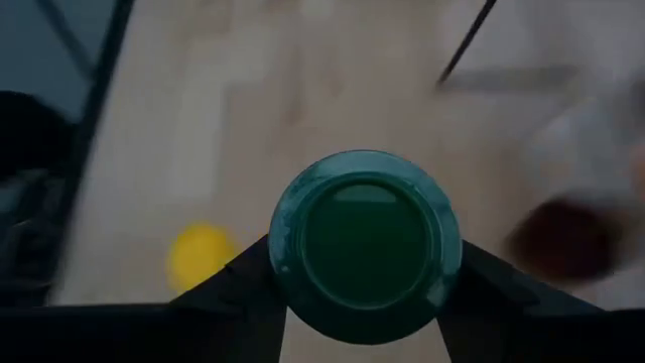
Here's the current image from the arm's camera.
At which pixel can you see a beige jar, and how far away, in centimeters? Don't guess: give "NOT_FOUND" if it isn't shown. NOT_FOUND
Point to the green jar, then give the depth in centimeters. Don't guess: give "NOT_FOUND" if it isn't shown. 365,245, 7 cm
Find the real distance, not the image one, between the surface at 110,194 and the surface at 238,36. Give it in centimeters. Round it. Around 23 cm.
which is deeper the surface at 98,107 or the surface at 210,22 Farther: the surface at 210,22
